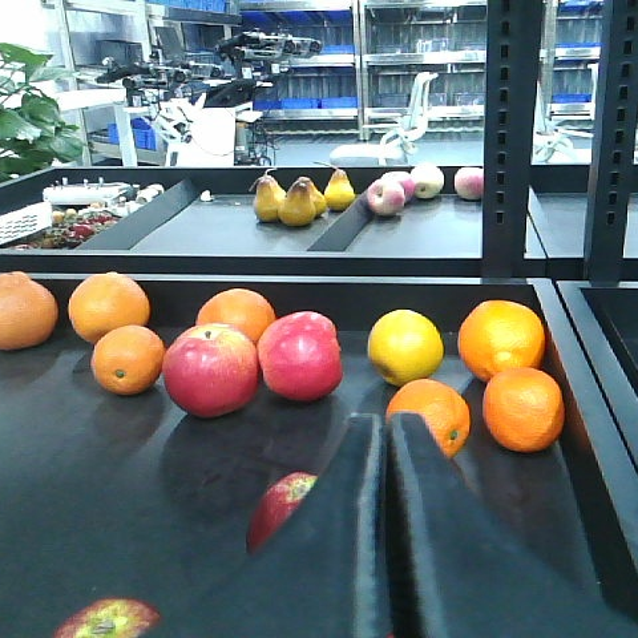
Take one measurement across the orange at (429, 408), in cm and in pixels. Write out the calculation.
Real size: about 7.2 cm
Endpoints: (398, 389), (468, 434)
Size in the image = sqrt((468 - 398)^2 + (434 - 389)^2) = 83 px
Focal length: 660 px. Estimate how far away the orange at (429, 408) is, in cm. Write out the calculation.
Distance = focal length * real size / size in the image = 660 * 7.2 / 83 = 57.3 cm
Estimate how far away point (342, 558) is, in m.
0.072
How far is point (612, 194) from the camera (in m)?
0.795
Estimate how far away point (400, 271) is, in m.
0.942
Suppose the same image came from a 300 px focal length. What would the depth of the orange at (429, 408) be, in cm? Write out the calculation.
Distance = focal length * real size / size in the image = 300 * 7.2 / 83 = 26.0 cm
